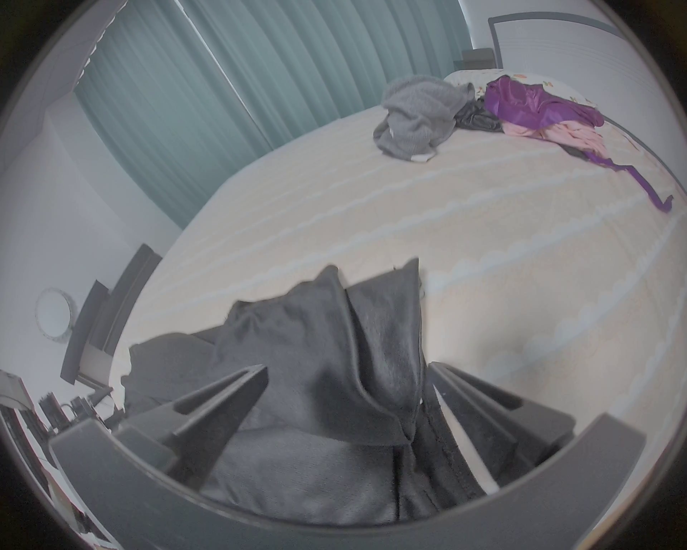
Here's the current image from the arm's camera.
<question>Estimate how far pixel (354, 409) lies from pixel (484, 343) in the physical scene. Tell me briefly.</question>
<answer>9.7 centimeters or so.</answer>
<question>Estimate the camera's range to pixel (495, 196). Answer in a sentence.</question>
<answer>The camera is 16.0 centimeters from pixel (495, 196).</answer>
<question>What's the range from the camera to pixel (484, 343)? Tell me briefly.</question>
<answer>Roughly 10.2 centimeters.</answer>
<question>Please report the distance between the lens and pixel (249, 302). Tell me briefly.</question>
<answer>Approximately 19.7 centimeters.</answer>
